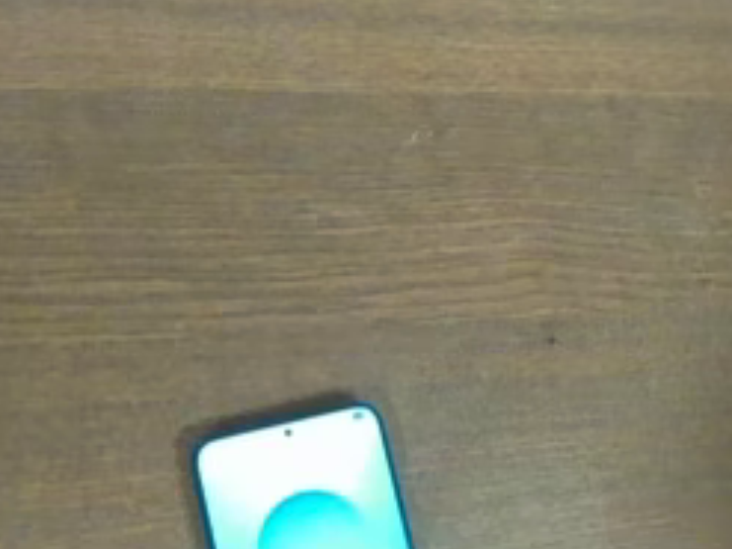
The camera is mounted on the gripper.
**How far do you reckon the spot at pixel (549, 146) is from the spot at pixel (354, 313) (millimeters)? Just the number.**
128

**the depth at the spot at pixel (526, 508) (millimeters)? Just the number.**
402

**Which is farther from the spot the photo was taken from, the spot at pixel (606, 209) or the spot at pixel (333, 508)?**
spot at pixel (606, 209)

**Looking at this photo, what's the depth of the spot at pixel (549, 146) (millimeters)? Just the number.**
451

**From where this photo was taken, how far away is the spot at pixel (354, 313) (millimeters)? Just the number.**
406

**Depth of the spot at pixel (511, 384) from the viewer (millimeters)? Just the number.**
415

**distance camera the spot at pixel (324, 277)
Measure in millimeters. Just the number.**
407

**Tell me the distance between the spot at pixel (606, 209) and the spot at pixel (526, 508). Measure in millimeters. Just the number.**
146

